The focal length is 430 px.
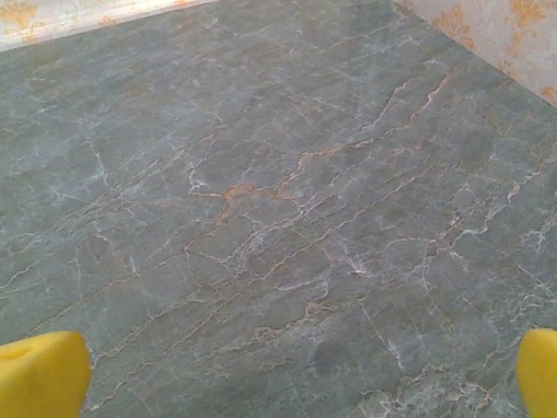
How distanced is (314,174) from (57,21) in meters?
0.313

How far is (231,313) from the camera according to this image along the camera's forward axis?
186mm

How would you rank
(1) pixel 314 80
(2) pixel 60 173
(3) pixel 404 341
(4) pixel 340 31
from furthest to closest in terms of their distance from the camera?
(4) pixel 340 31 → (1) pixel 314 80 → (2) pixel 60 173 → (3) pixel 404 341

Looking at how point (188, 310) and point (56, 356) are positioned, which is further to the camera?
point (188, 310)

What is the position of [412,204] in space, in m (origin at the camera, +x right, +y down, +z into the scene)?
(0.068, -0.003, 0.215)

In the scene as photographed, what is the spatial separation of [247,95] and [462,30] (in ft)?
0.714

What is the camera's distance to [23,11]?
1.245ft

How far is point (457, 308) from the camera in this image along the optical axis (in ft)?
0.575

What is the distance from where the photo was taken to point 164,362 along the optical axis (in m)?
0.175

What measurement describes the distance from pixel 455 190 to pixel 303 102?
4.64 inches

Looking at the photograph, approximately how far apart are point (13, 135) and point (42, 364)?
0.856 ft

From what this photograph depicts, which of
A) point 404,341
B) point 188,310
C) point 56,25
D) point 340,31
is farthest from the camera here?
point 56,25

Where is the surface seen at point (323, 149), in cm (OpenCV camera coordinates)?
(2.6, -3.5, 25.0)

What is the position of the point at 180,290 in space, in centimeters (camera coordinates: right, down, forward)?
(-4.4, 3.6, 19.6)

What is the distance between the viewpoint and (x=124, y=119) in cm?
29.1

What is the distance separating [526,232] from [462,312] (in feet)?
0.186

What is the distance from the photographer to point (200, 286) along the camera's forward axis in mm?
196

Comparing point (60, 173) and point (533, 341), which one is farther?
point (60, 173)

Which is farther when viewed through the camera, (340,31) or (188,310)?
(340,31)

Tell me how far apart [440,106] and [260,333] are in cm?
18.3

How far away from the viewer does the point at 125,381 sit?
17.2cm

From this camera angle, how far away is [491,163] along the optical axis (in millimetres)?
227

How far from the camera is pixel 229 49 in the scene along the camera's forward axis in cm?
34.4
